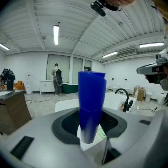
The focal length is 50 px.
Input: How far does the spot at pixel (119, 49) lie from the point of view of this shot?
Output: 2.16 m, roughly.
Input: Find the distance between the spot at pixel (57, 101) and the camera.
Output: The depth is 1.84 m.
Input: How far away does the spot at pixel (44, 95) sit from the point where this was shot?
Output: I'd estimate 2.33 m.
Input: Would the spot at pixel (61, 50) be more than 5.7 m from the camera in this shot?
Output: no
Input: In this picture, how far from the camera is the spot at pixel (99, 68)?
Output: I'd say 4.36 m.
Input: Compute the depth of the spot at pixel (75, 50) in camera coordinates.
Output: About 2.91 m from the camera.
